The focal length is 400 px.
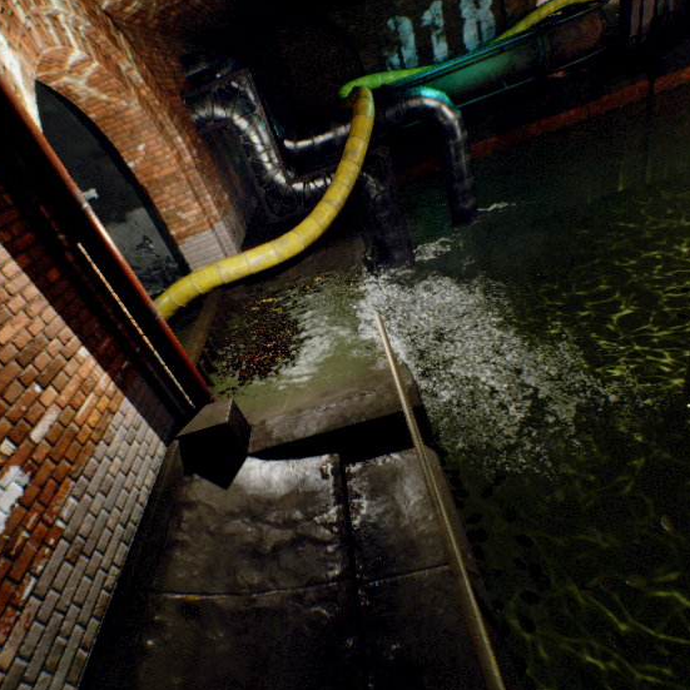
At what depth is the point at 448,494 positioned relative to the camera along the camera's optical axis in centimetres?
324

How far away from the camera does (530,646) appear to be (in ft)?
20.1

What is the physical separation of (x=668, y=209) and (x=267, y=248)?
15444mm

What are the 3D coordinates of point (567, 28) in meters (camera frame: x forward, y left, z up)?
(10.94, -6.00, 8.59)

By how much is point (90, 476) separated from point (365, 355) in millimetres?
3258

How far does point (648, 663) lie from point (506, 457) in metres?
3.74

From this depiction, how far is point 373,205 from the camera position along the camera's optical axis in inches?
335

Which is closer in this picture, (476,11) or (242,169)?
(242,169)

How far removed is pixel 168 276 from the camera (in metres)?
7.75

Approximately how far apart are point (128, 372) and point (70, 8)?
390cm

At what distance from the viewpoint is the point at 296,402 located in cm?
457

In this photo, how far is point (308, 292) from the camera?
23.2 ft

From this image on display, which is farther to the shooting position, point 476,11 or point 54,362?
point 476,11

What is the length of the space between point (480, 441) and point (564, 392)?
2495mm

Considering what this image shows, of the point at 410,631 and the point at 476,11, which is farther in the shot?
the point at 476,11

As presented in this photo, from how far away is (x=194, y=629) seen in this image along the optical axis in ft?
8.67

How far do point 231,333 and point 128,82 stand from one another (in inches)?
150

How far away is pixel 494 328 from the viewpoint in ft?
43.1

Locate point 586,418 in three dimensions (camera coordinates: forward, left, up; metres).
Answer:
(9.03, -5.23, -1.59)

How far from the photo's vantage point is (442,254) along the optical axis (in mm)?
16003

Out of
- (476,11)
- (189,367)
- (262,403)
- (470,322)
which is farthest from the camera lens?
(476,11)

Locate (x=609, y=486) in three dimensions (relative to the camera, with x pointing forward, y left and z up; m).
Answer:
(7.94, -4.99, -2.67)

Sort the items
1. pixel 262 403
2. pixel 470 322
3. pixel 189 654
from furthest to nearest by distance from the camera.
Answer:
1. pixel 470 322
2. pixel 262 403
3. pixel 189 654
